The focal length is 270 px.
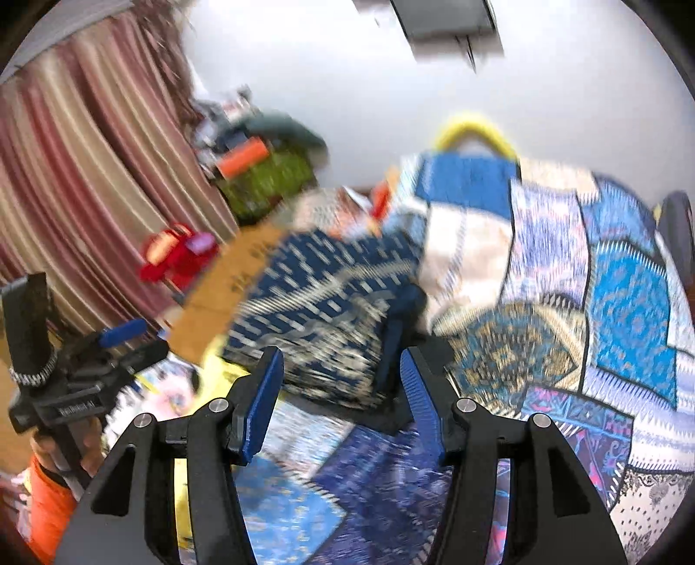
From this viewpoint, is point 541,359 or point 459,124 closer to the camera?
point 541,359

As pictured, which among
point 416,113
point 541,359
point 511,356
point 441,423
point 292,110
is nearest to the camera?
point 441,423

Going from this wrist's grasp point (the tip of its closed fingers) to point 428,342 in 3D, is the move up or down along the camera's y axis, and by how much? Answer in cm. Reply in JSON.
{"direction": "down", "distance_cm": 3.5}

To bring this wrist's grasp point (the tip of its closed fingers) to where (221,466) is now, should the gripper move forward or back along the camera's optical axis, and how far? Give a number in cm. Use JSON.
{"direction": "back", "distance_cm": 7.6}

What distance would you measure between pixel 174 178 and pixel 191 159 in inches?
6.63

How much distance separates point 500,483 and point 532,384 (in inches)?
4.58

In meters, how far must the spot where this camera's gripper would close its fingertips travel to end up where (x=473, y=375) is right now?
0.241

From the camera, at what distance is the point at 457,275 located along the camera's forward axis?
1.444ft

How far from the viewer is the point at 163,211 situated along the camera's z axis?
1.371 m

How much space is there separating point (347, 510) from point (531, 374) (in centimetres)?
25.6

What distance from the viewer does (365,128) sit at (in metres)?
1.260

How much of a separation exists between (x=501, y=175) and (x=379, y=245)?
0.341 meters

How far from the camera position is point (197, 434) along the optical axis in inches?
2.43

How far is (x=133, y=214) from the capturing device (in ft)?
3.916

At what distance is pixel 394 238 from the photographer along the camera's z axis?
426 mm

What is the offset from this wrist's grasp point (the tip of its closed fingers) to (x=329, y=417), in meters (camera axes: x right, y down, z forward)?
(-0.016, 0.148, 0.219)

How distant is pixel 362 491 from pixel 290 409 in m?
0.176

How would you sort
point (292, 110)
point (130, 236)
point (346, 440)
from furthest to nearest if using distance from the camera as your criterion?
point (292, 110), point (130, 236), point (346, 440)

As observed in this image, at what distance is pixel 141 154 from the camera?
1169 mm

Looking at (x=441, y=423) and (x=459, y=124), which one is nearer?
(x=441, y=423)

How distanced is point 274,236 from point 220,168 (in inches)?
28.37

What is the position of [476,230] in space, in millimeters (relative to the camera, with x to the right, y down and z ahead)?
(246, -102, 429)

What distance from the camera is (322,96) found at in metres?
1.201

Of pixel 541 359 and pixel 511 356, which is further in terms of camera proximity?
pixel 511 356

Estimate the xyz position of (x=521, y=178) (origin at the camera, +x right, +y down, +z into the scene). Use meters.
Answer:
(0.398, -0.238, 0.450)

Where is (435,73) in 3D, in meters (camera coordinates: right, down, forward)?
(0.430, -0.953, 0.847)

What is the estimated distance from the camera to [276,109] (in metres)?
1.385
